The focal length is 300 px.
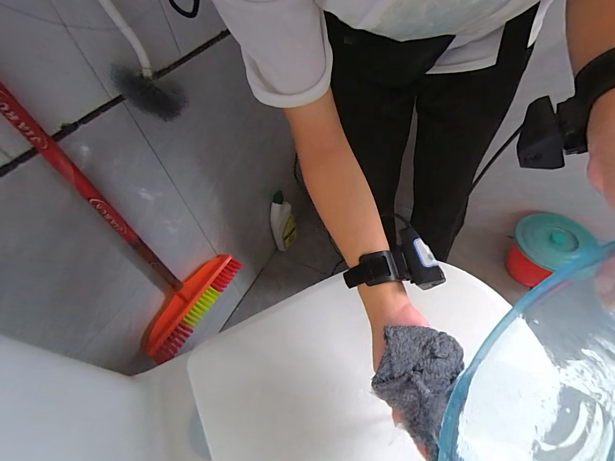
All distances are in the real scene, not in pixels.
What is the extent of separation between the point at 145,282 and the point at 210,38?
19.57 inches

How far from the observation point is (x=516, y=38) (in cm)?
37.8

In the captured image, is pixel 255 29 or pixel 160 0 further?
pixel 160 0

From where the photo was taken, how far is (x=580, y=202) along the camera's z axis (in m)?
0.842

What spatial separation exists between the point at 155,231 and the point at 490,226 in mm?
1052

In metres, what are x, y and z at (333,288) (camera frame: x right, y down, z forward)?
(0.042, 0.096, 0.484)

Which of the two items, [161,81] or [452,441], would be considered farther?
[161,81]

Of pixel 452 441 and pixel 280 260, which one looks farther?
pixel 280 260

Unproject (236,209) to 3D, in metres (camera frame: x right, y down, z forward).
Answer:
(-0.196, -0.057, 0.818)

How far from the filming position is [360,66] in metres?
0.410

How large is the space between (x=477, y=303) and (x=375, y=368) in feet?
0.869

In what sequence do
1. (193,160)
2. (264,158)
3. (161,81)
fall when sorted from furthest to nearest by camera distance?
(264,158), (193,160), (161,81)

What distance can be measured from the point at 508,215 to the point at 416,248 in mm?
871

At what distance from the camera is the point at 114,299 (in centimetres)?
56.3

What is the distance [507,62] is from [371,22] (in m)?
0.266

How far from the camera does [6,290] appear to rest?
0.409 metres

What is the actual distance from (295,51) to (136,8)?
0.342 m

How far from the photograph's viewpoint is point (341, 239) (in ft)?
1.146

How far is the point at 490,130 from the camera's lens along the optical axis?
495mm

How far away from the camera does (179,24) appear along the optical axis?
1.640 ft

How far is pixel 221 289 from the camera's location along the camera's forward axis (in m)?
0.726

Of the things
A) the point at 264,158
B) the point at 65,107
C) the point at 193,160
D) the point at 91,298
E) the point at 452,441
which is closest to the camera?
the point at 452,441

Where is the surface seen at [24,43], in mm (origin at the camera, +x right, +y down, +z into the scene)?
(-324, -215, 339)
